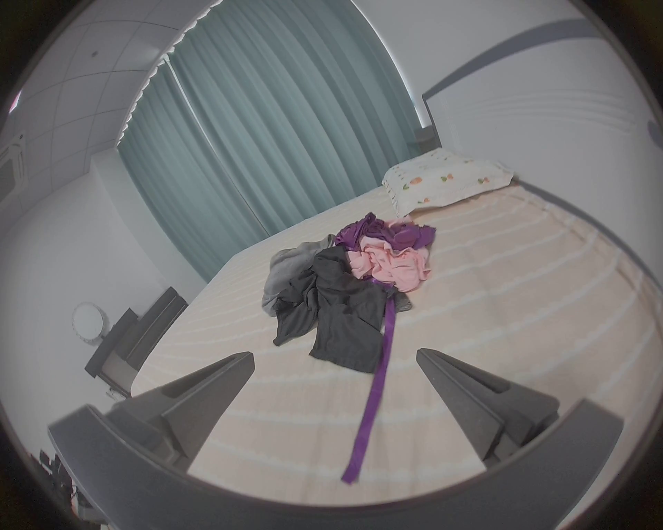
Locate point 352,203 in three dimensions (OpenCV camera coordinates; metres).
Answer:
(0.134, -0.394, 1.098)

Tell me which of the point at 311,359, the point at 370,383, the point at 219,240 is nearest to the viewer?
the point at 370,383

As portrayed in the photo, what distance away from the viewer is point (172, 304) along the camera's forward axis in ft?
6.51

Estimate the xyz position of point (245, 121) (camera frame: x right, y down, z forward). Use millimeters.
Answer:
(-744, -1254, 1204)

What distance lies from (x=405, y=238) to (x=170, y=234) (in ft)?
10.17

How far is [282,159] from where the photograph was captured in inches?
54.78

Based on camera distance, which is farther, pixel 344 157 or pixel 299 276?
pixel 344 157

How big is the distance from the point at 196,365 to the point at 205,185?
6.166 ft

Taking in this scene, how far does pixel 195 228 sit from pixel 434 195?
2565 mm

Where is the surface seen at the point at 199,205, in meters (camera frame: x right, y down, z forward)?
(-1.540, -0.700, 1.750)

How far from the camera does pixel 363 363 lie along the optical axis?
268 mm

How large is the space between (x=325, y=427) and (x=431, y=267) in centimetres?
36.4

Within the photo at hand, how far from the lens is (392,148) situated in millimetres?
1259

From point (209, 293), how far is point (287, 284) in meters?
0.91

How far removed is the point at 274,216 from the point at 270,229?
168 mm

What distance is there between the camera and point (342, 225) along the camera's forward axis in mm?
836

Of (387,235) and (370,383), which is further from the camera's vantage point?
(387,235)

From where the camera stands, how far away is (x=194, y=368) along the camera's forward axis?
470 millimetres

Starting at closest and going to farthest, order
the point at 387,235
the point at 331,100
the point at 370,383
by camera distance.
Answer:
the point at 370,383, the point at 387,235, the point at 331,100

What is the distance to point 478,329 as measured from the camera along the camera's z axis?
217mm

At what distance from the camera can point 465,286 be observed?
28.5cm

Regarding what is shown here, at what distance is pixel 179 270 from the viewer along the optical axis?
2199 mm

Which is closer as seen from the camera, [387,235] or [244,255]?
[387,235]
